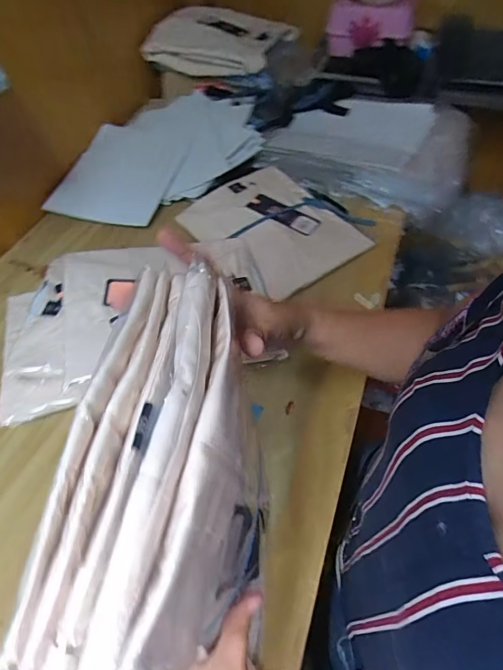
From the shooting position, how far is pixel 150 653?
151 mm

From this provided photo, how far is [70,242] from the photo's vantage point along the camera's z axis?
701 millimetres

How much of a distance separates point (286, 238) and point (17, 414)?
43.4 centimetres

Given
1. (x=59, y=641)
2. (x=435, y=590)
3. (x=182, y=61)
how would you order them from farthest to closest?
(x=182, y=61)
(x=435, y=590)
(x=59, y=641)

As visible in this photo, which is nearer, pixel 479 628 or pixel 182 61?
pixel 479 628

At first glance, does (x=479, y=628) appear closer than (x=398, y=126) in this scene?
Yes

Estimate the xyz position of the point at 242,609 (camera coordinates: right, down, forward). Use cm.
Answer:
(-0.5, 16.4, 24.4)

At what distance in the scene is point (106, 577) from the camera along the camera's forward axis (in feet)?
0.53

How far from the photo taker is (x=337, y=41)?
88.4 centimetres

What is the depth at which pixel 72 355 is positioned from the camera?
47.9 centimetres

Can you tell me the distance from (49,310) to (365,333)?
0.40 meters

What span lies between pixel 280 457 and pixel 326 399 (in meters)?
0.09

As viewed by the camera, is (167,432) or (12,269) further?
(12,269)

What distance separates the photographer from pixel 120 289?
0.52 meters

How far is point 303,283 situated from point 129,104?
86.6cm

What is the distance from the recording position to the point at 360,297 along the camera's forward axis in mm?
587

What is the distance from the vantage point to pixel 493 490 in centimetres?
20.3

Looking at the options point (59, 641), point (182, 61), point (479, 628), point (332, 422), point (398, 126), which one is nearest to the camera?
point (59, 641)

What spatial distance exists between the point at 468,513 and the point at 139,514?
159 millimetres

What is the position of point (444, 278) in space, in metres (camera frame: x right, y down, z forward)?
(0.453, -0.132, 0.970)

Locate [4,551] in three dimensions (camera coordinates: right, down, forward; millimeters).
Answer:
(-246, 215, 406)

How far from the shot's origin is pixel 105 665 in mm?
144

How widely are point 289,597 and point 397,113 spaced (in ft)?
2.72
